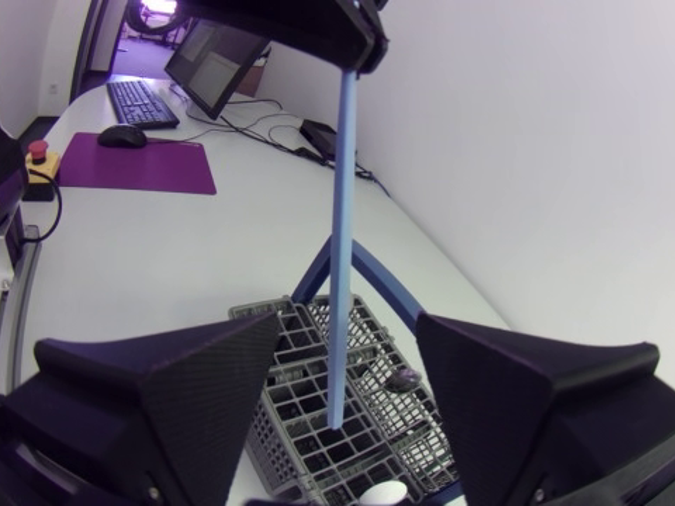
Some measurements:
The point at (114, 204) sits 45 centimetres from the camera.
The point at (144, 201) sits 49 centimetres from the camera.
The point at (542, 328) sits 61 centimetres from the camera.
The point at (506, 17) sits 60 centimetres from the camera.
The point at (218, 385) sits 7 centimetres from the camera.
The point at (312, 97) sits 139 centimetres from the camera.
